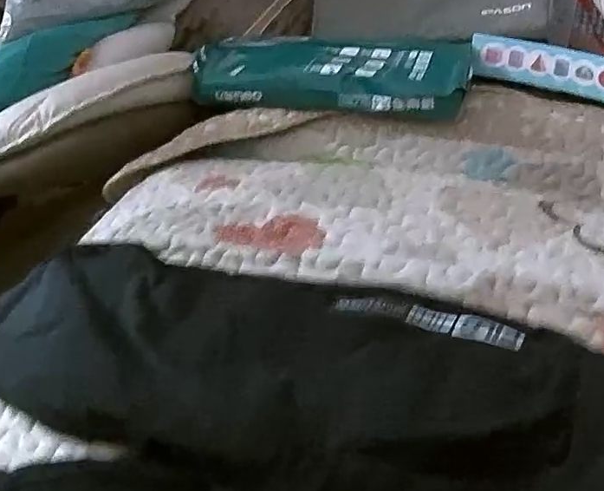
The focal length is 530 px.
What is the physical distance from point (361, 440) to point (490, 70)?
21.17 inches

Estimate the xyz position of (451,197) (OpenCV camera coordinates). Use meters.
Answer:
(0.140, -0.050, 0.501)

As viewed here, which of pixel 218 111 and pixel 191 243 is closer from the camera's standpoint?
pixel 191 243

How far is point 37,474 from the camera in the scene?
0.249 meters

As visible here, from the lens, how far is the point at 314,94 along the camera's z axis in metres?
0.594

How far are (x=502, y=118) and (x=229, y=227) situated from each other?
1.088 ft

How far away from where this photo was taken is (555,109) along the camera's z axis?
56.6 centimetres

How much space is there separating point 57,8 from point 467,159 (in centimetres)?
60.8

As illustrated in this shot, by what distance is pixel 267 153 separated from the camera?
61.5 centimetres

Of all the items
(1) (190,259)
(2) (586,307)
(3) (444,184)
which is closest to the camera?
(2) (586,307)

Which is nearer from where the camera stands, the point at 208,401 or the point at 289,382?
the point at 208,401

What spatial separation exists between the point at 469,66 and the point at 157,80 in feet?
1.201

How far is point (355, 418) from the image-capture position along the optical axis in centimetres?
26.8

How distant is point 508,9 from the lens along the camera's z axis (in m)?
0.647

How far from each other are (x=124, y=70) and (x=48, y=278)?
33.2 cm

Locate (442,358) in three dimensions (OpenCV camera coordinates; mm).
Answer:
(85, 68, 310)

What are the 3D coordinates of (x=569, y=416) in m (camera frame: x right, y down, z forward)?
(0.144, 0.088, 0.250)

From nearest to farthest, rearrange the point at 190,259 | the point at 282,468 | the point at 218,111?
1. the point at 282,468
2. the point at 190,259
3. the point at 218,111

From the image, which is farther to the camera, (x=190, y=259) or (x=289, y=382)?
(x=190, y=259)

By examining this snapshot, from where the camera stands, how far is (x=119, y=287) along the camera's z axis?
377 mm

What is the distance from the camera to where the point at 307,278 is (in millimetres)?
391

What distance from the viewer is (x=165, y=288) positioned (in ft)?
1.244

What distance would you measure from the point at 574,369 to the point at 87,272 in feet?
1.165
